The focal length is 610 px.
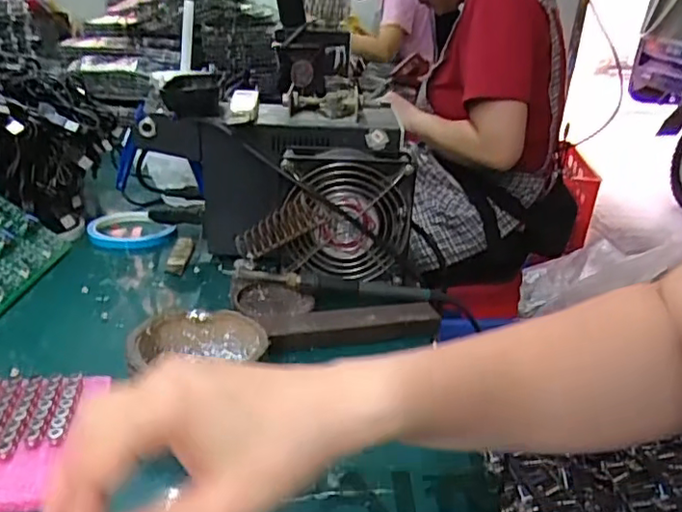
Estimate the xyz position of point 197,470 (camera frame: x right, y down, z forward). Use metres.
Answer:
(-0.057, 0.085, 0.237)

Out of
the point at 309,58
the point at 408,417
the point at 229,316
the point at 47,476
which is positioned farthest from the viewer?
the point at 309,58

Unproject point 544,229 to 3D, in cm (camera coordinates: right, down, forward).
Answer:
(39.7, -4.9, 119.1)

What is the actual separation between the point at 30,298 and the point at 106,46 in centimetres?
65.4

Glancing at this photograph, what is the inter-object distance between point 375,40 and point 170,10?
3.414ft

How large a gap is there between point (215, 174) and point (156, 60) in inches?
20.95

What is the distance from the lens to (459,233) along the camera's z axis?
1.13 meters

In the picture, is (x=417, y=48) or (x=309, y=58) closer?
(x=309, y=58)

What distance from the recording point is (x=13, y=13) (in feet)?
3.50

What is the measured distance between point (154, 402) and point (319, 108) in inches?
16.03

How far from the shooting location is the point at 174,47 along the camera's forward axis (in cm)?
105.1

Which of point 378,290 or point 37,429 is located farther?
point 378,290

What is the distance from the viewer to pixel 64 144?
0.63 metres

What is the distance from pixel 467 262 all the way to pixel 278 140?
2.217 ft

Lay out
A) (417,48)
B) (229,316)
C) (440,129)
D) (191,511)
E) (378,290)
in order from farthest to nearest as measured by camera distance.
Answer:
1. (417,48)
2. (440,129)
3. (378,290)
4. (229,316)
5. (191,511)

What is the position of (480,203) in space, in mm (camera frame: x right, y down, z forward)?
(252, -93, 1110)

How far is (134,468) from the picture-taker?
0.23 metres

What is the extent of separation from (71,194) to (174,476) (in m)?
0.49

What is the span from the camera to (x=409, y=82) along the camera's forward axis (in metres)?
1.28

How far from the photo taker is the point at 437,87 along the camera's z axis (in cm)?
110.9

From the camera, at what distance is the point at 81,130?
25.14 inches

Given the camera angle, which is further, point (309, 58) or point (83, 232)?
point (309, 58)

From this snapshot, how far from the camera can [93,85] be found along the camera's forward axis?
93.7 centimetres
